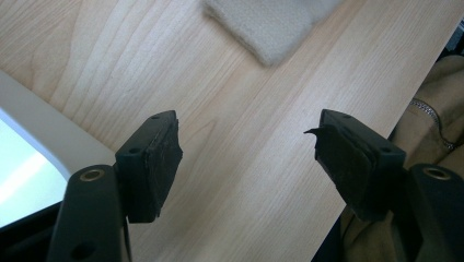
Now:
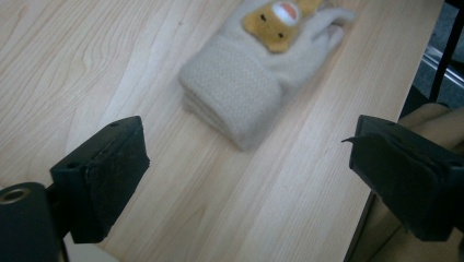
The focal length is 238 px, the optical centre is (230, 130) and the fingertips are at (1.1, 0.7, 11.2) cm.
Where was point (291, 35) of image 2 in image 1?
out of view
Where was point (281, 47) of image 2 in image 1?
out of view
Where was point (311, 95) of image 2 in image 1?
[345, 15]
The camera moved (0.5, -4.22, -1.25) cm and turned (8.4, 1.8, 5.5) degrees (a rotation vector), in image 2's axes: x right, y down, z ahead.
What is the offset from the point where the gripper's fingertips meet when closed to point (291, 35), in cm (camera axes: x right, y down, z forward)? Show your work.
Same point in image 1: out of view, so can't triangulate
Estimated depth ≈ 18.0 cm
Right of the camera = (x − centre x) × depth / focal length = (291 − 230) × 18.0 / 238 = 4.6 cm
Down from the camera = (y − centre y) × depth / focal length = (35 − 130) × 18.0 / 238 = -7.2 cm
Offset = (right, down, depth) − fingertips = (4.6, -7.2, 18.0) − (1.1, 0.7, 11.2) = (3.5, -7.9, 6.8) cm
Would closing now pinch that exact spot? no
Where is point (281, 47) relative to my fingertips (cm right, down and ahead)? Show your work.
Same point in image 1: out of view, so can't triangulate
Estimated depth ≈ 18.1 cm
Right of the camera = (x − centre x) × depth / focal length = (281 − 230) × 18.1 / 238 = 3.9 cm
Down from the camera = (y − centre y) × depth / focal length = (47 − 130) × 18.1 / 238 = -6.3 cm
Offset = (right, down, depth) − fingertips = (3.9, -6.3, 18.1) − (1.1, 0.7, 11.2) = (2.8, -7.0, 6.9) cm
Would closing now pinch that exact spot? no
